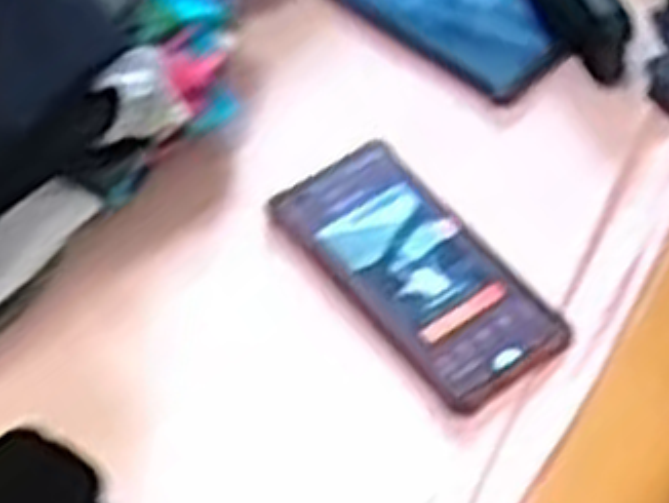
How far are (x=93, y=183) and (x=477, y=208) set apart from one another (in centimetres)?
20.1

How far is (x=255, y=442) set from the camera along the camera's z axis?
2.637 ft

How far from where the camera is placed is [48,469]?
74.2 centimetres

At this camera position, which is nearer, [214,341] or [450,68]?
[214,341]

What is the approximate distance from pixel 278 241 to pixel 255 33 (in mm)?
186

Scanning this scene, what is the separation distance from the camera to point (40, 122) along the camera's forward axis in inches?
31.12

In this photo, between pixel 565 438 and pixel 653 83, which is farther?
pixel 653 83

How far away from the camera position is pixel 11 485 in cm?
73.2

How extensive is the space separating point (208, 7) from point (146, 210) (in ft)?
0.37

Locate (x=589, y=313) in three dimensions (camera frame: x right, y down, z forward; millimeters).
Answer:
(128, 31, 820)

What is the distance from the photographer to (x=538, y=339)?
2.659 ft

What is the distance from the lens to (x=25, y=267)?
82.2 centimetres

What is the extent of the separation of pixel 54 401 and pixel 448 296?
0.20 meters

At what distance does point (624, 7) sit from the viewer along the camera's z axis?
90.7 centimetres

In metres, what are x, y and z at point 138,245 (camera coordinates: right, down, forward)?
(-0.101, -0.003, 0.870)

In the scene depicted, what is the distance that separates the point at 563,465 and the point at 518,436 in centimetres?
2.5

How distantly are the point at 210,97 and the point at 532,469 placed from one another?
26.7 centimetres

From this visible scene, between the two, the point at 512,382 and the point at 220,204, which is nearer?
the point at 512,382

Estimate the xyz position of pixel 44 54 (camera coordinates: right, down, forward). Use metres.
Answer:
(-0.137, -0.094, 0.796)

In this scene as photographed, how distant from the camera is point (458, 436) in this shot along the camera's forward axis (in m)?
0.78

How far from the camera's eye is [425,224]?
0.85m
